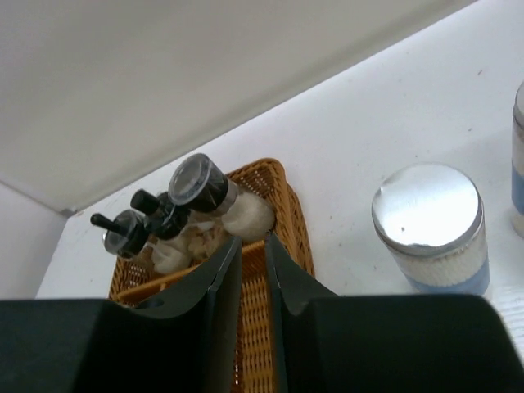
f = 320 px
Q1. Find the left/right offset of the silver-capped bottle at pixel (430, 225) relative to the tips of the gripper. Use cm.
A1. Right: 9.6 cm.

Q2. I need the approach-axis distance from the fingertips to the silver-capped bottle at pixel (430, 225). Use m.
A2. 0.020 m.

